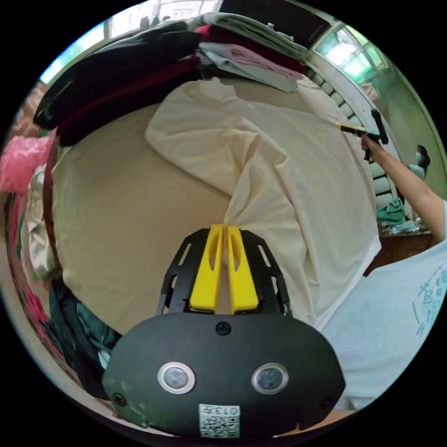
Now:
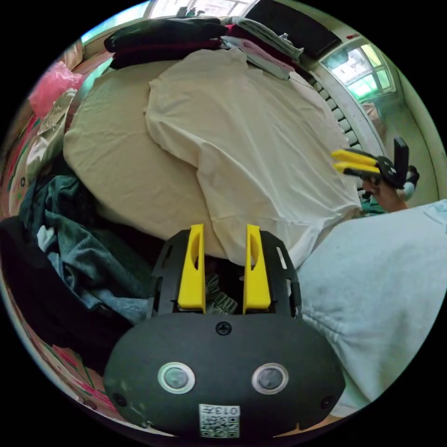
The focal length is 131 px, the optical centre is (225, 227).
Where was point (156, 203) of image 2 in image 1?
hidden
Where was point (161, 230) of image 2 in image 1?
hidden
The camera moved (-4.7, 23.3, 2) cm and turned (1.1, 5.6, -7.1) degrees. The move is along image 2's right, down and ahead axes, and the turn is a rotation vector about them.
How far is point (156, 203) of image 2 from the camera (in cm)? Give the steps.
Same point in image 1: hidden, so can't triangulate
Depth by eye ≈ 16.8 cm
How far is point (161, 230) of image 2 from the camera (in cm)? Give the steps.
Same point in image 1: hidden, so can't triangulate
Depth by eye ≈ 17.2 cm
